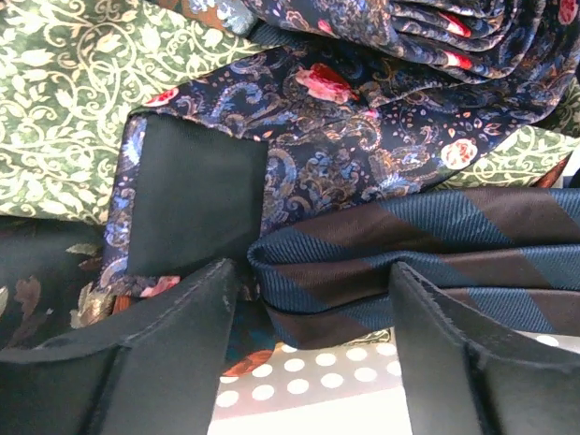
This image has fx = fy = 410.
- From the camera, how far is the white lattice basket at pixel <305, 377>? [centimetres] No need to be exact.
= 19
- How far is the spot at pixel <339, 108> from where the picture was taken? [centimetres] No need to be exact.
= 14
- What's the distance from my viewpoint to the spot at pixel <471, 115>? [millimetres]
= 140
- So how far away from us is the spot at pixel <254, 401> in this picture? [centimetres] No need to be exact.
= 18
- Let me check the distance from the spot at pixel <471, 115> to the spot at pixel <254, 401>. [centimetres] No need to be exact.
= 15
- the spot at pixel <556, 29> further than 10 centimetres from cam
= yes
